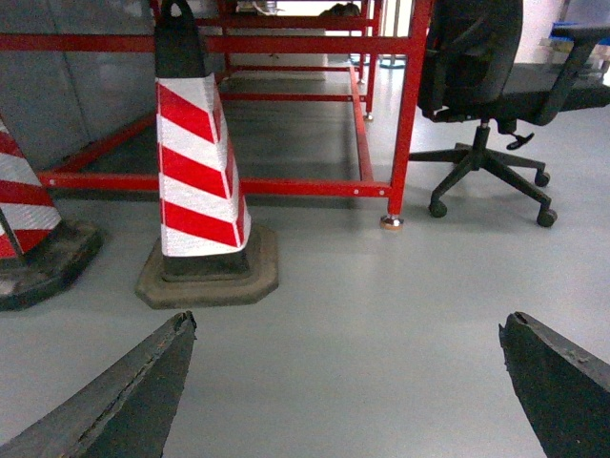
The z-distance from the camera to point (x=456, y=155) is 1.53 meters.
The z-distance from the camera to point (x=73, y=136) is 1.63 meters.
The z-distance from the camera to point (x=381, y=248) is 1.18 meters.
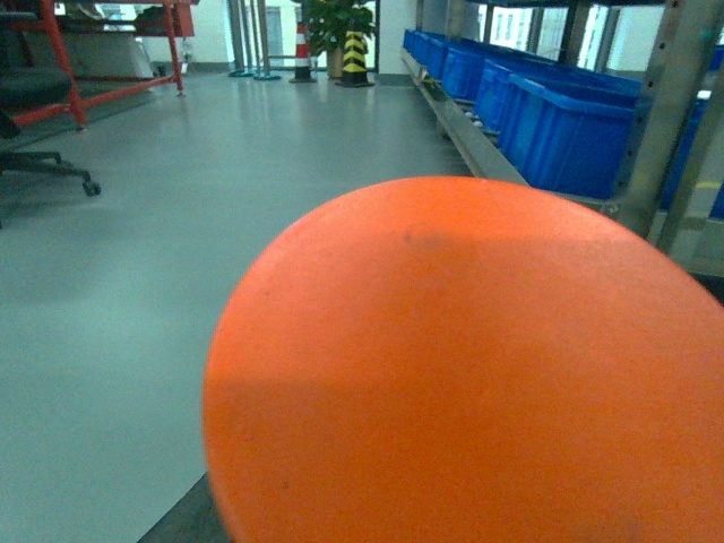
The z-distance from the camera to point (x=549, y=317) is 0.07 meters.
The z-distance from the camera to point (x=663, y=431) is 0.06 meters.
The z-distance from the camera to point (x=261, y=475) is 0.06 meters.
